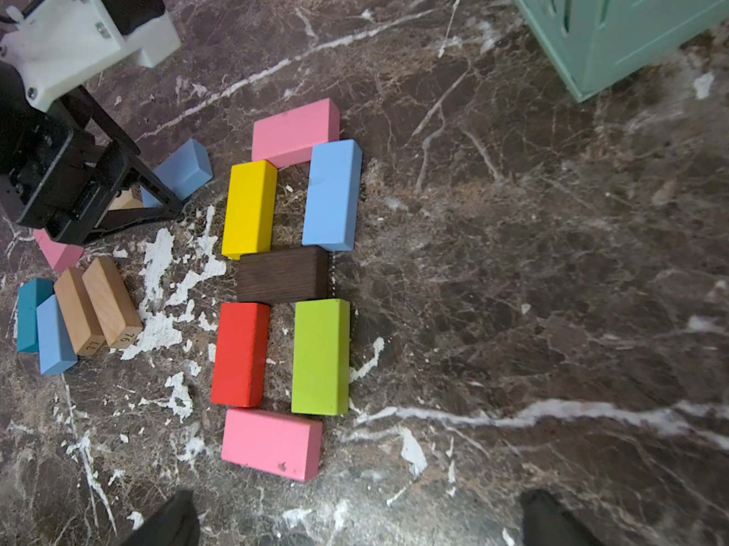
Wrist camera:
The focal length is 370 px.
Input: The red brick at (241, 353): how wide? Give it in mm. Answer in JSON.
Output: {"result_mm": 33}
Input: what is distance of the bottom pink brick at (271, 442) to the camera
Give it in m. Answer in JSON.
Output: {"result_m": 0.214}
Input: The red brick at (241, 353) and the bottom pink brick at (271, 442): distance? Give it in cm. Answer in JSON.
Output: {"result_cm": 5.4}
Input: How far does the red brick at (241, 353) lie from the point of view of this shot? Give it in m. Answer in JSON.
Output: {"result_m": 0.233}
